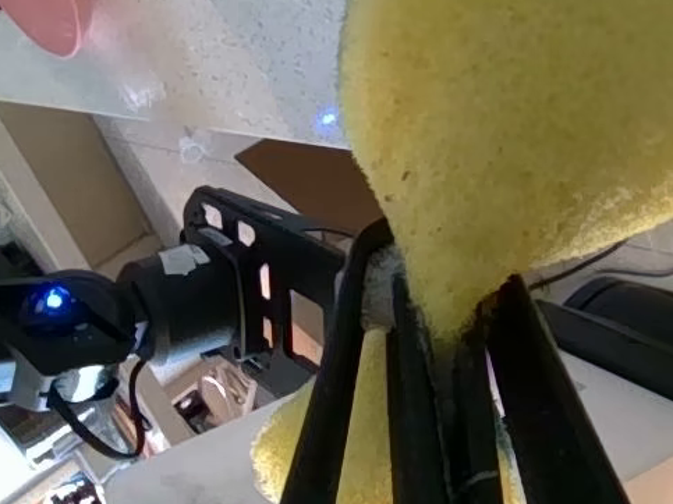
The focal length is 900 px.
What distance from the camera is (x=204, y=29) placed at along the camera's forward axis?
54.2 centimetres

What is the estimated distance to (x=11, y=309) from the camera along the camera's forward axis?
615mm

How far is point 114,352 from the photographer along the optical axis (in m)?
0.636

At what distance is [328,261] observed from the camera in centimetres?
62.9

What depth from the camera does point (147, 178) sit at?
3.499m

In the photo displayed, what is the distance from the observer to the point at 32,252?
4.627 feet

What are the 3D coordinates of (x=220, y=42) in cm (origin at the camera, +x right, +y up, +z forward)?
(-6.8, 12.3, 53.6)

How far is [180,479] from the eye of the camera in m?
0.389

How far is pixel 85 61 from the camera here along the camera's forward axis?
2.388 feet

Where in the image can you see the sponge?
[548,59]
